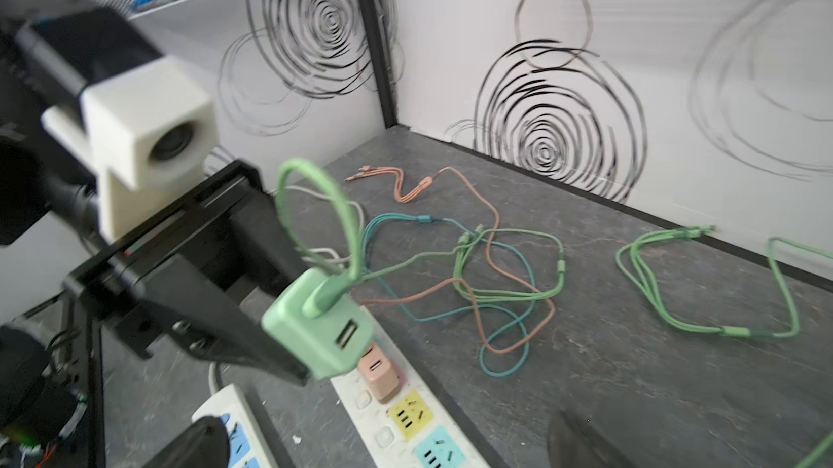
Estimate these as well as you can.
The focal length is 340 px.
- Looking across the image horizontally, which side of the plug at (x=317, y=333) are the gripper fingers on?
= right
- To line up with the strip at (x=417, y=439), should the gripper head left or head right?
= right
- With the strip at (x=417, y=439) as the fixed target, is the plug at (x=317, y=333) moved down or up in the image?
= down
